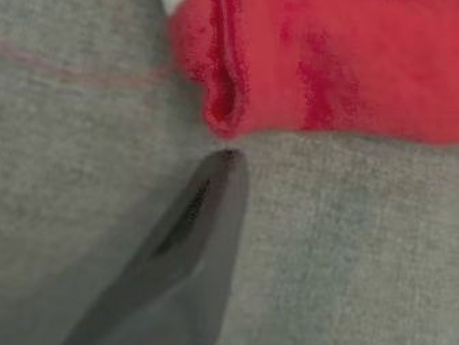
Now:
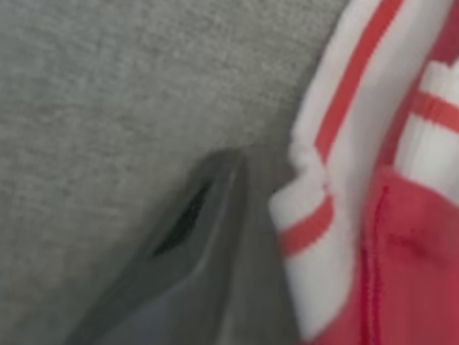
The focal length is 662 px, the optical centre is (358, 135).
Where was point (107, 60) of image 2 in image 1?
out of view
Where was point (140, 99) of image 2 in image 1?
[5, 264]
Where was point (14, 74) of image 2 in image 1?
out of view
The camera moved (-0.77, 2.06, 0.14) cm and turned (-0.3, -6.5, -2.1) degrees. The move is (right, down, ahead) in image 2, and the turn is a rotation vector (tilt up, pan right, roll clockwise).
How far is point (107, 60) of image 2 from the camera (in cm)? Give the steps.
Match in image 1: out of view, so can't triangulate
Depth by eye ≈ 9.0 cm
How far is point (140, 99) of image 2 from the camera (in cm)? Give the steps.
Match in image 1: (5, 264)
Lens distortion: small
Corrected for the turn = (5, 264) rotated by (0.3, 6.5, 2.1) degrees = (92, 243)
Disparity in y = 243 - 99 = 144 px
Pixels from centre = 243 - 135 = 108 px
Depth = (focal length · move down - pixels from centre · move ahead) / disparity = (662 · 2.06 - 108 · 0.14) / 144 = (1363.72 - 15.12) / 144 = 1348.6 / 144 = 9.4 cm
